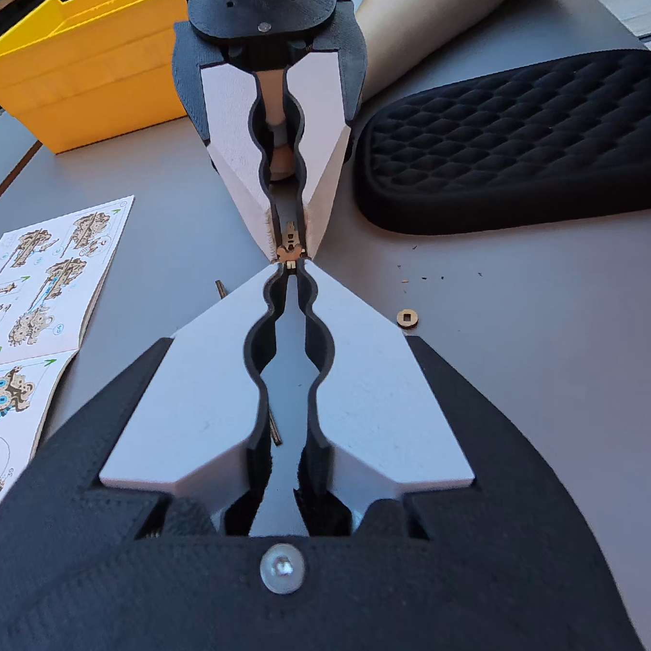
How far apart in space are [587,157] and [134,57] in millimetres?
363

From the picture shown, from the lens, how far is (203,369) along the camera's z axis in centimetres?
8.6

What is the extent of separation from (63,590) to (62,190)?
0.419 meters

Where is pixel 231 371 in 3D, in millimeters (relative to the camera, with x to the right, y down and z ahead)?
(-21, 10, 85)

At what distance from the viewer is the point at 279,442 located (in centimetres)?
17.2

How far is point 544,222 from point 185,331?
18.9cm

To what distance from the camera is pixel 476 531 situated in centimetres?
6.2

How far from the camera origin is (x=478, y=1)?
0.299m

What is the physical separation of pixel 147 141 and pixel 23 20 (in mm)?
224

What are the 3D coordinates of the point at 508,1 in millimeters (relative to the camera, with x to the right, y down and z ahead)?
(160, -287, 336)

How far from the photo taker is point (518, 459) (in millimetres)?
72

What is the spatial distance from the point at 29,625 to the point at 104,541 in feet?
0.040

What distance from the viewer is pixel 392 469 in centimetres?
6.9

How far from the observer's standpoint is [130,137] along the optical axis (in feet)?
1.262

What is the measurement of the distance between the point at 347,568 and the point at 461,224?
0.623 ft

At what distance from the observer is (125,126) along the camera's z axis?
1.251ft

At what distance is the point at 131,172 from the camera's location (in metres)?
0.342

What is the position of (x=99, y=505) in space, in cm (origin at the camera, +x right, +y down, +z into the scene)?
(-3.6, 2.8, 6.1)
